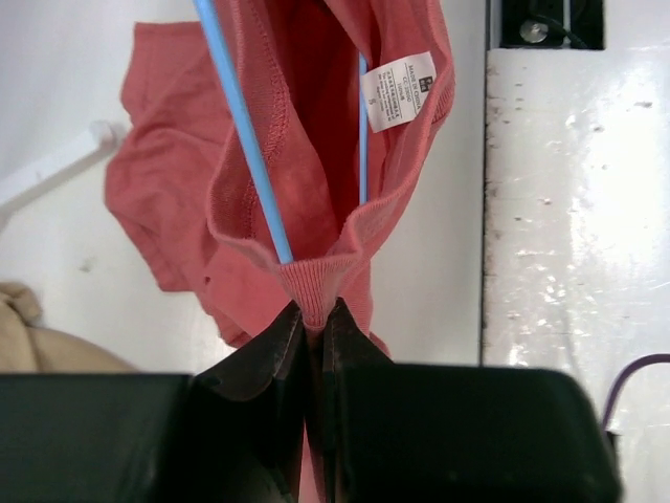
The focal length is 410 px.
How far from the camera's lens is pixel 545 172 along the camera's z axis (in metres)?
0.44

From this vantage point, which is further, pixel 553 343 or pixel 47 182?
pixel 47 182

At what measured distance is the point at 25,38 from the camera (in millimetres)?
508

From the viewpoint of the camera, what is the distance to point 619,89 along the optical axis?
445 millimetres

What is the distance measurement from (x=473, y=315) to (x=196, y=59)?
17.04 inches

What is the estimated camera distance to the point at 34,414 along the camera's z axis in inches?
1.28

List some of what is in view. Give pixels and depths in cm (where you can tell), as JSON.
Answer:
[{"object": "loose white label", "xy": [398, 88], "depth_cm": 16.1}, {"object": "hanger", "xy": [248, 137]}, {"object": "ribbed neck band", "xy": [315, 275]}]

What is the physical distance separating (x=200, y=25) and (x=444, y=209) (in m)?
0.36

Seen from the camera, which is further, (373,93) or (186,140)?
(186,140)

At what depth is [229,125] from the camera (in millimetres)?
444

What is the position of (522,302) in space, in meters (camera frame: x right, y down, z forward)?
(0.200, 0.047, 0.425)

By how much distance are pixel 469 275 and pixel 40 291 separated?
1.580 ft

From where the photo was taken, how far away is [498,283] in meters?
0.43

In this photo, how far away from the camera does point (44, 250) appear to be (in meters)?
0.47

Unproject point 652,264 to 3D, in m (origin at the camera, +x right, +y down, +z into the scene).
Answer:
(0.334, 0.007, 0.419)

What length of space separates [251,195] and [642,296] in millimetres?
445

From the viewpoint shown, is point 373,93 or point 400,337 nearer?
point 373,93

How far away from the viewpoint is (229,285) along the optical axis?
16.38 inches
